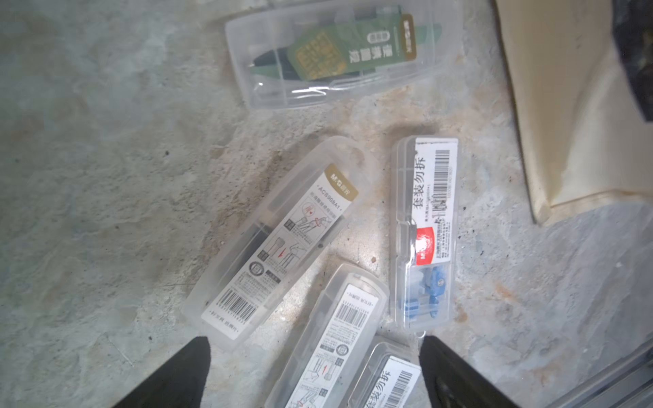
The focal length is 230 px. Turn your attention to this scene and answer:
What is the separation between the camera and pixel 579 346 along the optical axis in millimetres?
223

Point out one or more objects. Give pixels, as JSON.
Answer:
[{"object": "clear cases", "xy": [276, 240]}]

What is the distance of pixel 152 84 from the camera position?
12.0cm

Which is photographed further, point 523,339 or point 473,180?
point 523,339

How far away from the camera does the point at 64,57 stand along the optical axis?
0.366 ft

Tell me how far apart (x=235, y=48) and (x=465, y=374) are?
0.550 ft

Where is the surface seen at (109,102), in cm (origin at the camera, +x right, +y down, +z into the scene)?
(-10.7, -5.4, 11.8)

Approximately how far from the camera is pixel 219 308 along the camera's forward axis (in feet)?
0.44

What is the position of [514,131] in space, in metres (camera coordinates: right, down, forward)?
(0.145, -0.057, 0.168)

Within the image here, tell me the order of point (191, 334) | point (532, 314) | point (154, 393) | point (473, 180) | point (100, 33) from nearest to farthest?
1. point (154, 393)
2. point (100, 33)
3. point (191, 334)
4. point (473, 180)
5. point (532, 314)

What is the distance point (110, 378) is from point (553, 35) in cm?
31.3

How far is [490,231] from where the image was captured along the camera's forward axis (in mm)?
179

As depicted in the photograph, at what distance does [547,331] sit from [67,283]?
0.37 metres

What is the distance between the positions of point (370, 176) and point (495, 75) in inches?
4.33

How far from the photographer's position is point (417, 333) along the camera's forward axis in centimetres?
18.2

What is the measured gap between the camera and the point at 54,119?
4.50 inches

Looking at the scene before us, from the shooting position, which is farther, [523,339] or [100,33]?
[523,339]

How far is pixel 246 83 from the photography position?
127mm
